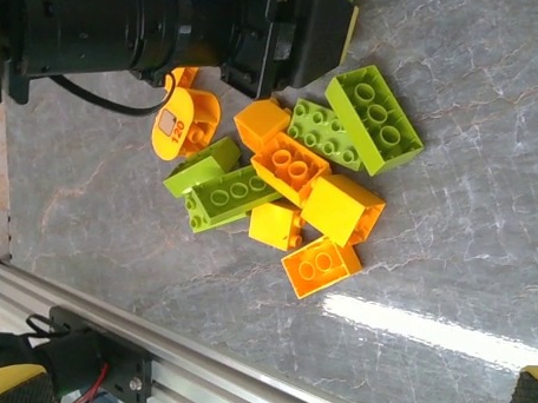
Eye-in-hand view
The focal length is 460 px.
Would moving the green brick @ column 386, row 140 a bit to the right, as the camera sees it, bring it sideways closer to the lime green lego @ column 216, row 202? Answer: no
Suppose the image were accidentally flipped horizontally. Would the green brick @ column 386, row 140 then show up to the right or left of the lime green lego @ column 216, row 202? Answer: left
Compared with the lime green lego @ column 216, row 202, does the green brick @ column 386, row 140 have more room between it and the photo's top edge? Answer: no
